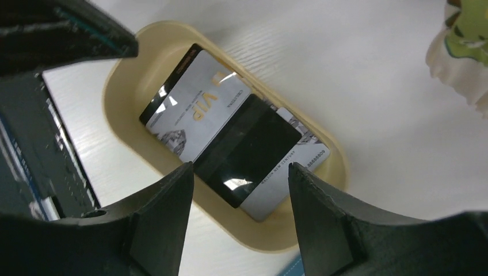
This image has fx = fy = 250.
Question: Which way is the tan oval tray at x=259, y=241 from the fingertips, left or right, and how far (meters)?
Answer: 0.014 meters right.

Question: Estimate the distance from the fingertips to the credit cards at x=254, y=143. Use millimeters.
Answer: Approximately 57 millimeters.

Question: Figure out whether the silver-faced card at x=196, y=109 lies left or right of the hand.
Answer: Confirmed: left.

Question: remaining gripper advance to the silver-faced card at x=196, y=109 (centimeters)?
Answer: Around 7.0 centimeters forward.

